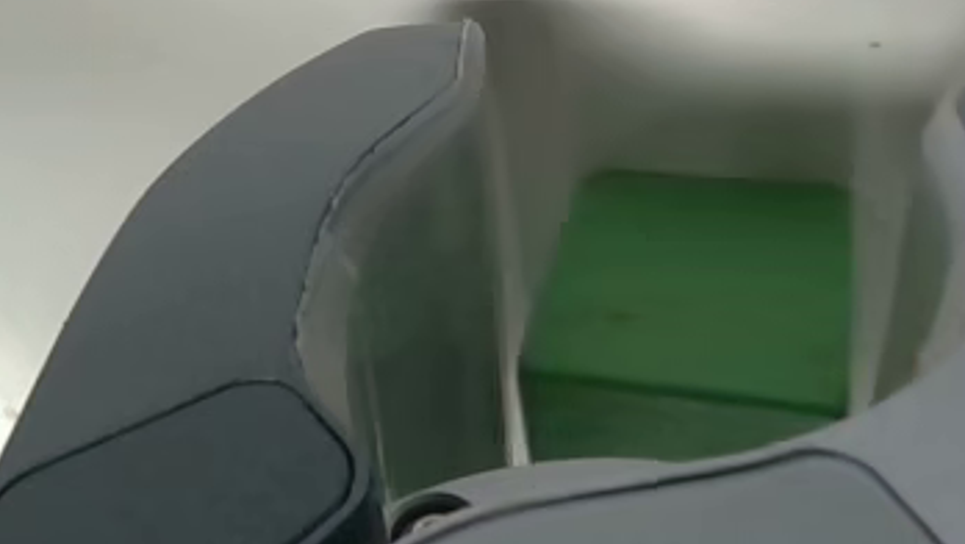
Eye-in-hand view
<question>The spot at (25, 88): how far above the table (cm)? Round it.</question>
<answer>0</answer>
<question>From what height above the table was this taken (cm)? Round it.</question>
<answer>13</answer>
